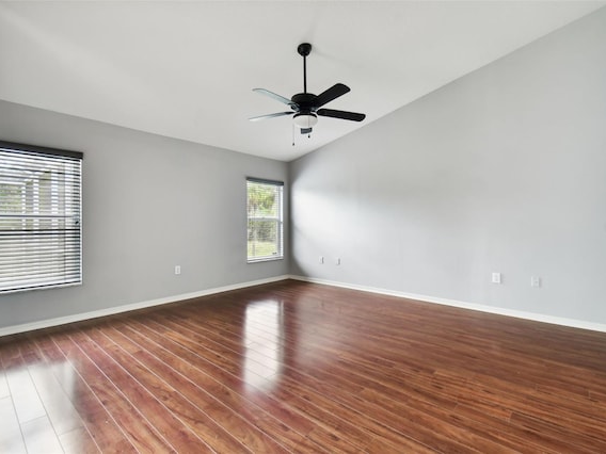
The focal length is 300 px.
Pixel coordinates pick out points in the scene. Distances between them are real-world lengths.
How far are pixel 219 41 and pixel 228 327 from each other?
2968 millimetres

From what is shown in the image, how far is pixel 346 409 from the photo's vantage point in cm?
194

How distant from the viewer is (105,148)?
3878 millimetres

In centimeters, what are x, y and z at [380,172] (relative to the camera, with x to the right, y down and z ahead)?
(131, -93, 512)

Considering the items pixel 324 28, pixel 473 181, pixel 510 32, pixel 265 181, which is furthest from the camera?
pixel 265 181

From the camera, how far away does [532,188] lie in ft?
12.4

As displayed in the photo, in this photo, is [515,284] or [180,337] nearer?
[180,337]

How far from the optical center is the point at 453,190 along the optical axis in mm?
4384

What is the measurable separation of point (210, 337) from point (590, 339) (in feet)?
12.9

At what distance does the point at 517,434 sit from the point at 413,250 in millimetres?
3153

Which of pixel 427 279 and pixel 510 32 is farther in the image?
pixel 427 279

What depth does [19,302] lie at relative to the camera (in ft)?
10.7

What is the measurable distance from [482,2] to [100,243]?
5.04 metres

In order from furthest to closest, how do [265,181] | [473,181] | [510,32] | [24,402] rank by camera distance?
[265,181] → [473,181] → [510,32] → [24,402]

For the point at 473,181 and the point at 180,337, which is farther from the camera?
the point at 473,181

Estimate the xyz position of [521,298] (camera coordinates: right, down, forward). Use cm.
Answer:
(276, 91, 385)

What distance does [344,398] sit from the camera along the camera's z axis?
207cm

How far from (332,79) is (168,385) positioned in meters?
3.59

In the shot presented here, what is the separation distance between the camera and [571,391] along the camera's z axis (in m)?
2.17

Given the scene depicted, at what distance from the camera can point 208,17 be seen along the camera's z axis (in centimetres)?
257

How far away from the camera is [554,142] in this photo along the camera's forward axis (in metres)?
3.64

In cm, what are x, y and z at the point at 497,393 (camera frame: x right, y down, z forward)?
(136, 117, 213)

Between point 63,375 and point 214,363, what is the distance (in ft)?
3.78
